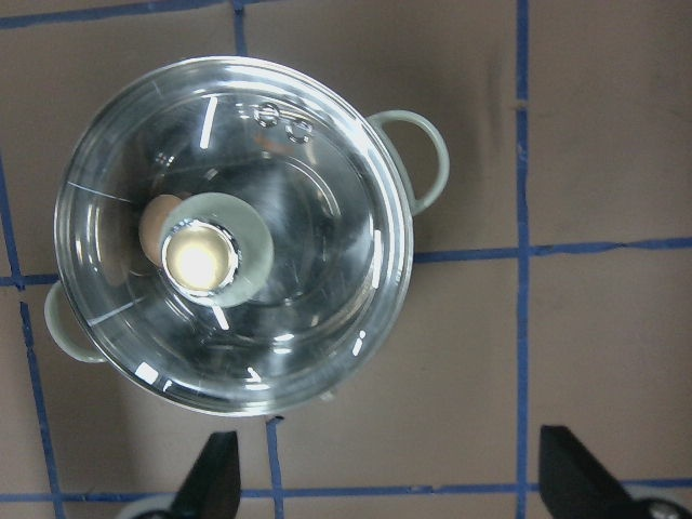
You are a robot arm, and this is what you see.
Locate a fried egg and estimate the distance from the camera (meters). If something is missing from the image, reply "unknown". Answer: unknown
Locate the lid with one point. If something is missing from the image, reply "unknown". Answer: (324, 194)
